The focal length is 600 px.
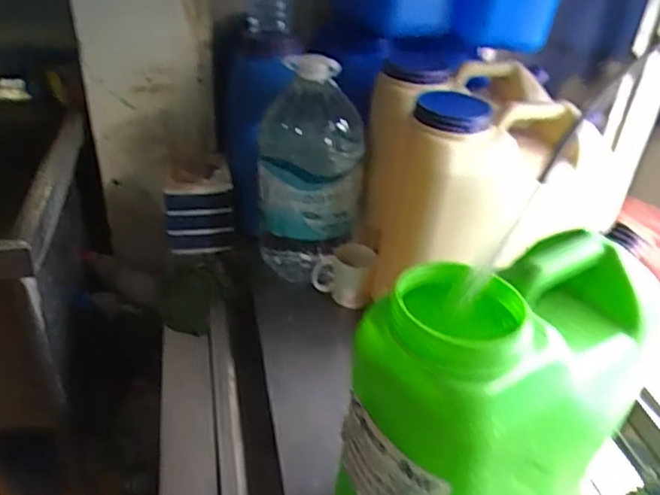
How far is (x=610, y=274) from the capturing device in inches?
23.46

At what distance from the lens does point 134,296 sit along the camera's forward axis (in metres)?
1.455

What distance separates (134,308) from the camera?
144.1 centimetres

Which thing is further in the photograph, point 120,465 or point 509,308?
point 120,465

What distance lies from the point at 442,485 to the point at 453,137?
0.530m

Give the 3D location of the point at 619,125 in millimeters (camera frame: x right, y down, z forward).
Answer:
(494, -209, 1017)

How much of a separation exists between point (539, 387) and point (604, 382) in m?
0.125

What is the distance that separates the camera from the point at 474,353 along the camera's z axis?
460 millimetres

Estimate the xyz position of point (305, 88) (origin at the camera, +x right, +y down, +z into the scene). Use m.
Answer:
(-0.045, -0.286, 1.071)

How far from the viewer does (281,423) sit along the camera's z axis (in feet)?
3.304

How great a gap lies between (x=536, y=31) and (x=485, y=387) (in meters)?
0.952

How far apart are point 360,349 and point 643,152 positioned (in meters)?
0.752

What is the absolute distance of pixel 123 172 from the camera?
131.1cm

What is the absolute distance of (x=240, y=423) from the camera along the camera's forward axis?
104.6cm

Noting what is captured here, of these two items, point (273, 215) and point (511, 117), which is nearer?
point (511, 117)

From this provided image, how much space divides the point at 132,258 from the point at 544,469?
1.136m

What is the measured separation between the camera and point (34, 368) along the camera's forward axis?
3.272ft

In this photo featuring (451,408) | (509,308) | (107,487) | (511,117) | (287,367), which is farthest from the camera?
(107,487)

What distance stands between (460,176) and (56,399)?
77.9cm

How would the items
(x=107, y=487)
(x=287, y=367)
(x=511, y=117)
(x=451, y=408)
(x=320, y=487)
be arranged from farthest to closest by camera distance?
(x=107, y=487) → (x=287, y=367) → (x=511, y=117) → (x=320, y=487) → (x=451, y=408)

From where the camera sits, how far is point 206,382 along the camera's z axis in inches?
35.48

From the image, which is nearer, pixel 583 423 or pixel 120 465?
pixel 583 423

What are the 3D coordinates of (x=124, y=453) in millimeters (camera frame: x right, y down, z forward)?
(-460, 461, 1336)
